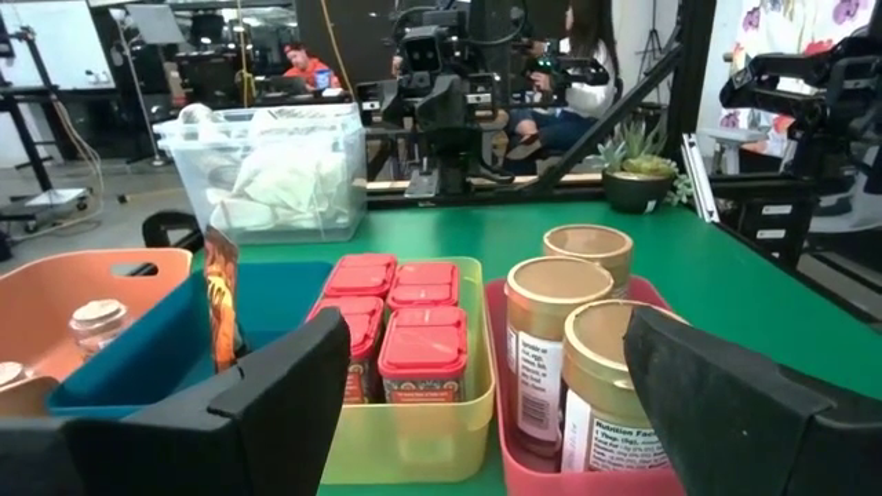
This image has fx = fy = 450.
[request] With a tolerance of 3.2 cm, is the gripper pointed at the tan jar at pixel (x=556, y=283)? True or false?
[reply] False
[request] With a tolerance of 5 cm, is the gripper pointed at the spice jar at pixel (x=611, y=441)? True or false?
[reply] False
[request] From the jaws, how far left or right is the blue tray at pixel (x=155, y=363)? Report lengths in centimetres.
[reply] Left: 22.8 cm
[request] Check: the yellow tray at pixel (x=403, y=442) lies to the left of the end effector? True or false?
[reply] True
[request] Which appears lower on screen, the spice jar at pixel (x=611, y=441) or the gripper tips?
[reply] The spice jar at pixel (x=611, y=441)
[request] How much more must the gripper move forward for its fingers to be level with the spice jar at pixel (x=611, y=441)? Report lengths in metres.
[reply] Around 0.064 m
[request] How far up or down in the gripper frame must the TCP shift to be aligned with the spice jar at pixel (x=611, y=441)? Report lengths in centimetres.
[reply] Down: 9.4 cm
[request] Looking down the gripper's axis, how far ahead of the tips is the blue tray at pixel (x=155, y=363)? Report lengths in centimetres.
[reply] Around 18.6 cm
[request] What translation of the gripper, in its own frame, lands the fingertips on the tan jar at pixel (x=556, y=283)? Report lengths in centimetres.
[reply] Right: 5.5 cm, down: 5.2 cm, forward: 14.6 cm
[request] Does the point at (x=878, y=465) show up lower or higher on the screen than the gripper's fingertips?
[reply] Lower
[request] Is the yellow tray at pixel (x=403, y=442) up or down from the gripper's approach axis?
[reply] Down
